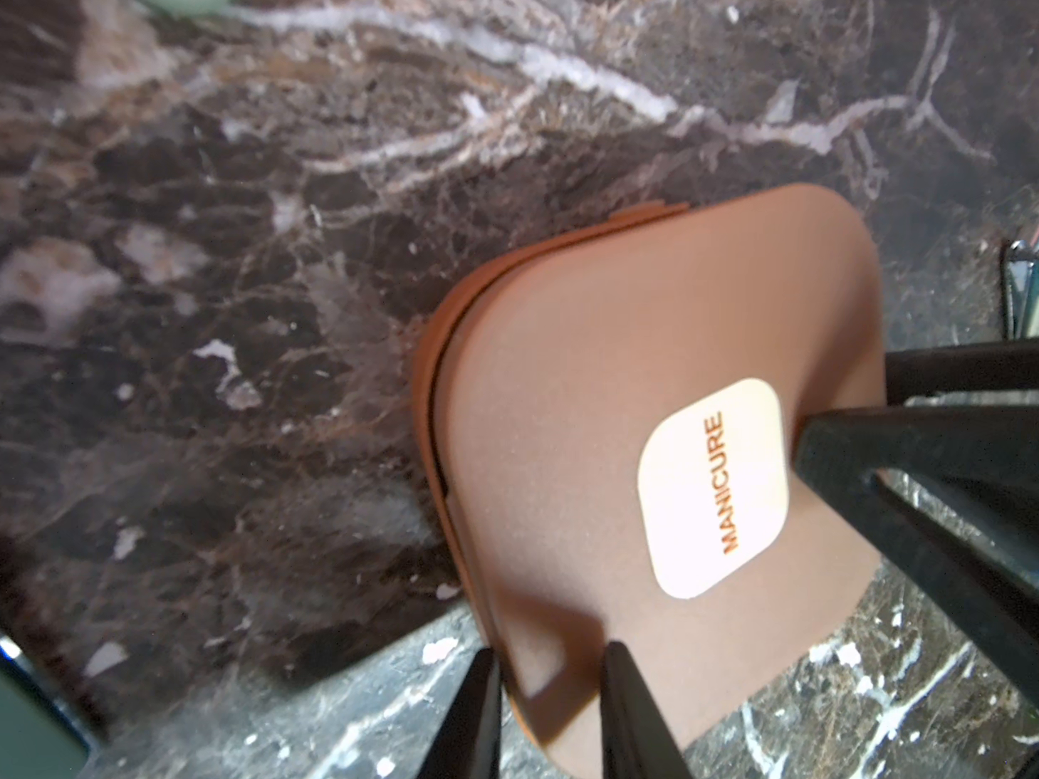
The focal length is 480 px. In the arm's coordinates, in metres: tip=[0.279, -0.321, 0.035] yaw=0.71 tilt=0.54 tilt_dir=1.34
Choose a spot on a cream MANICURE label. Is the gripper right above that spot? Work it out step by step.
Cream MANICURE label: at (713, 459)
Going straight down, the gripper lands at: (547, 669)
Gap right in the picture ≈ 0.035 m
Gap up in the picture ≈ 0.037 m
Picture right, in the arm's axes = (cos(yaw), sin(yaw)) = (cos(0.71), sin(0.71)) = (0.758, 0.652)
Picture up, in the arm's axes = (-sin(yaw), cos(yaw)) = (-0.652, 0.758)
Move = gap right × picture right + gap up × picture up = 0.035 × (0.758, 0.652) + 0.037 × (-0.652, 0.758) = (0.002, 0.051) m
New position = tip + move = (0.279, -0.321) + (0.002, 0.051) = (0.281, -0.270) m
Distance to move = √(0.002² + 0.051²) = 0.051 m
Lined up (within 0.02 m)? 0.051 ≥ 0.02, so no
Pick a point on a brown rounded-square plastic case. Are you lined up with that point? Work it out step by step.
Brown rounded-square plastic case: at (604, 329)
Going straight down, the gripper lands at: (547, 669)
Gap right in the picture ≈ 0.007 m
Gap up in the picture ≈ 0.063 m
Picture right, in the arm's axes = (cos(yaw), sin(yaw)) = (cos(0.71), sin(0.71)) = (0.758, 0.652)
Picture up, in the arm's axes = (-sin(yaw), cos(yaw)) = (-0.652, 0.758)
Move = gap right × picture right + gap up × picture up = 0.007 × (0.758, 0.652) + 0.063 × (-0.652, 0.758) = (-0.036, 0.052) m
New position = tip + move = (0.279, -0.321) + (-0.036, 0.052) = (0.243, -0.269) m
Distance to move = √((-0.036)² + 0.052²) = 0.063 m
Lined up (within 0.02 m)? 0.063 ≥ 0.02, so no
